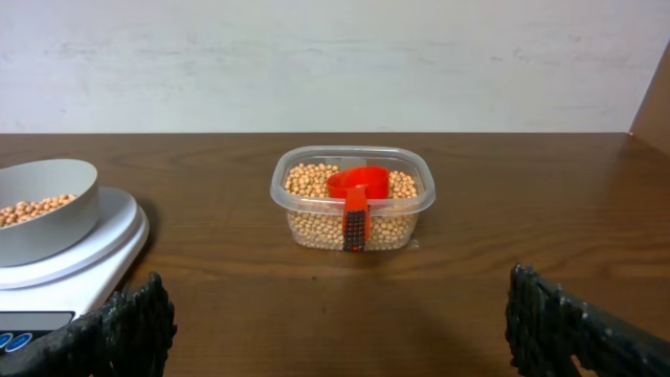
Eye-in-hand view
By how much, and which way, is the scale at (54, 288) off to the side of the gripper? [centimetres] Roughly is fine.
left by 23 cm

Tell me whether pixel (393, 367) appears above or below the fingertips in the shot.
below

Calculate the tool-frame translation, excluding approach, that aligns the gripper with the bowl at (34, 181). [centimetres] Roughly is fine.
left by 30 cm, down by 6 cm

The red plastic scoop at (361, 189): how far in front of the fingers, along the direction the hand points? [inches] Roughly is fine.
around 8 in

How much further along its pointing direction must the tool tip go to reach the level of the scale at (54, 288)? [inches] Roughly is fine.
around 6 in

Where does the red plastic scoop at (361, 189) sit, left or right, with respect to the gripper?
right

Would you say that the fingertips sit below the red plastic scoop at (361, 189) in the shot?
yes

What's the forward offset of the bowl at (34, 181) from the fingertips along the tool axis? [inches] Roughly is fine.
around 9 in

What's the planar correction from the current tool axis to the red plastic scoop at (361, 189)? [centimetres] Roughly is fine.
right by 3 cm, down by 6 cm

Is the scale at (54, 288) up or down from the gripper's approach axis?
down

